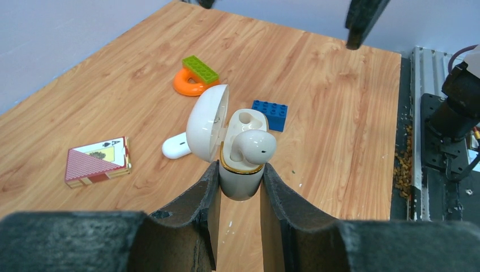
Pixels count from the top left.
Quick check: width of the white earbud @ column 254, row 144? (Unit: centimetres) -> 1.9 centimetres.
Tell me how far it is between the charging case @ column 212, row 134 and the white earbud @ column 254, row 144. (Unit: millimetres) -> 19 millimetres.
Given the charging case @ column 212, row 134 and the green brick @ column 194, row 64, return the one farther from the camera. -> The green brick.
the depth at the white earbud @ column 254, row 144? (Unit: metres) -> 0.099 metres.
